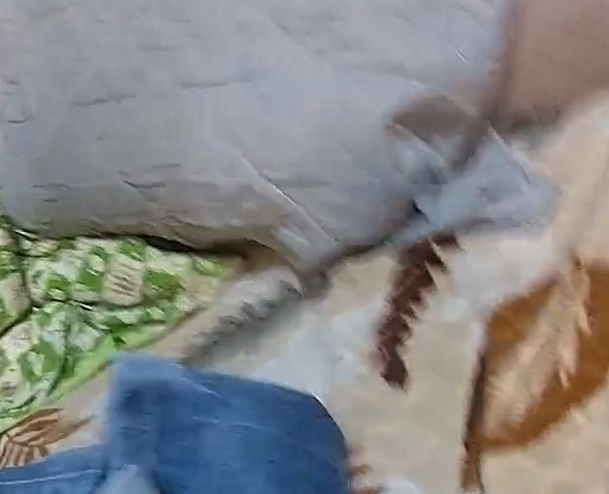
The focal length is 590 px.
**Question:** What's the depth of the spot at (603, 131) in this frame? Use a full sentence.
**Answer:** The camera's distance to the spot at (603, 131) comes out to 43.5 cm.

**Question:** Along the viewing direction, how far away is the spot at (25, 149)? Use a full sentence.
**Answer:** The photo places the spot at (25, 149) at a depth of 58.2 cm.

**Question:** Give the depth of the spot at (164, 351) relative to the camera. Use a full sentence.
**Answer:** The camera's distance to the spot at (164, 351) comes out to 49.6 cm.

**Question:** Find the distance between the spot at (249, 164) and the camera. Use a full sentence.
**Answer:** In camera coordinates, the spot at (249, 164) has a depth of 43.6 cm.

